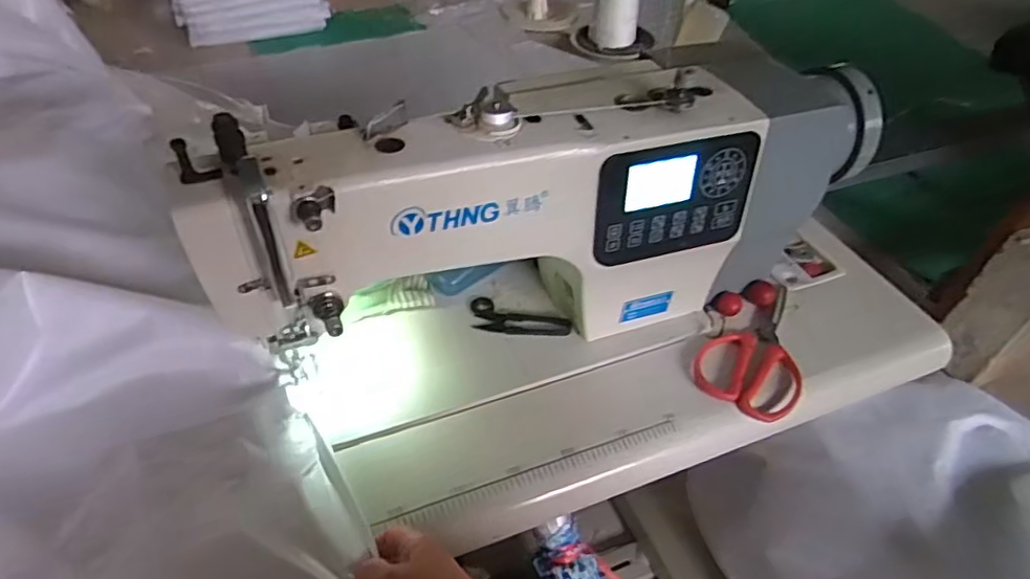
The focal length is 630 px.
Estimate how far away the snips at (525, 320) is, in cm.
65.2
